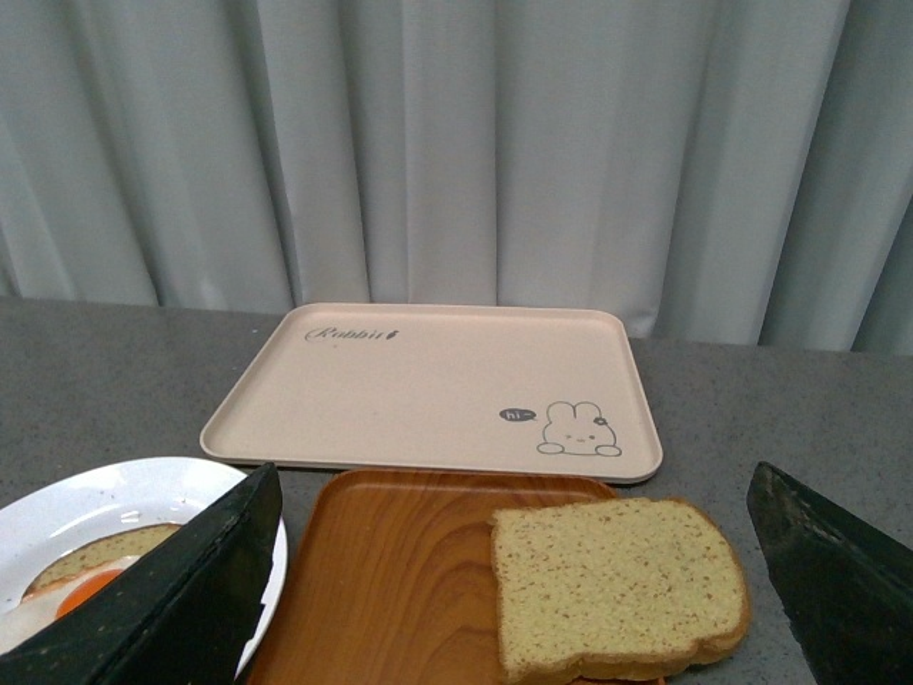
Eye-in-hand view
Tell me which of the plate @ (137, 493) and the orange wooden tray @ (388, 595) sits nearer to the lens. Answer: The nearer one is the orange wooden tray.
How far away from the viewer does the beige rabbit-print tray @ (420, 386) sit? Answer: The camera is 22 inches from the beige rabbit-print tray @ (420, 386).
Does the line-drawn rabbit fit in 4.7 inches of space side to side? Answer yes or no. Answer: yes
